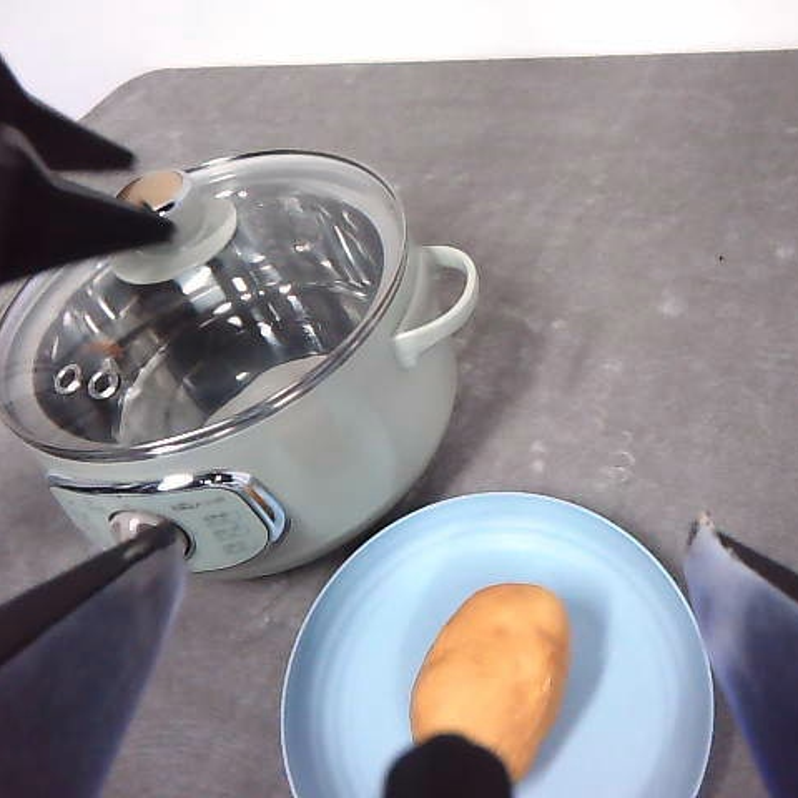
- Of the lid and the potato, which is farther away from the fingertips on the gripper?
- The lid.
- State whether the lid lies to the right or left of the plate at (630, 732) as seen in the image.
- Left.
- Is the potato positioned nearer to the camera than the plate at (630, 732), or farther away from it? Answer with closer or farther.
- Farther.
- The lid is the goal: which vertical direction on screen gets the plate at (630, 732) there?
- Up.
